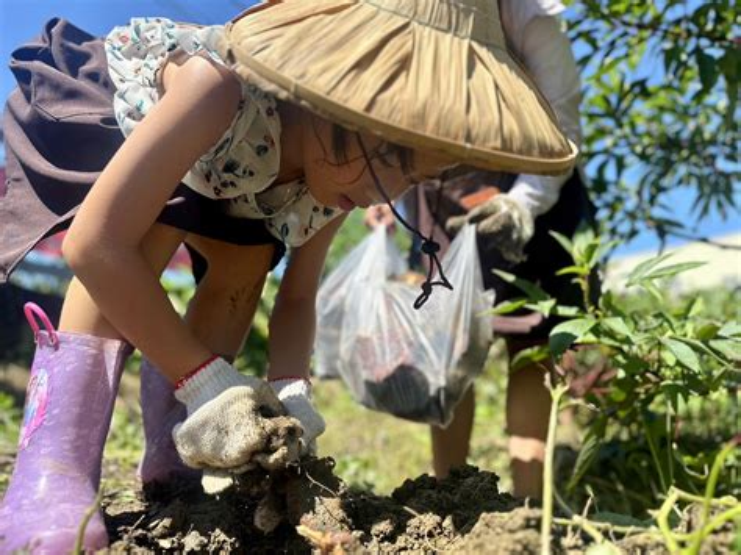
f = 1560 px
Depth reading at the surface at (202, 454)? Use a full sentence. In this image, the depth of the surface at (202, 454) is roughly 1.66 m.
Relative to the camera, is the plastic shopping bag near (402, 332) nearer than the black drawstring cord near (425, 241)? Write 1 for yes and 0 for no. 0
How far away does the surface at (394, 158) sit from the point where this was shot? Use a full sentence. The distance from the camera to the surface at (394, 158) comes out to 1.65 m.
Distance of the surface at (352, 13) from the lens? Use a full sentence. Seen from the camera, the surface at (352, 13) lies at a depth of 1.60 m.
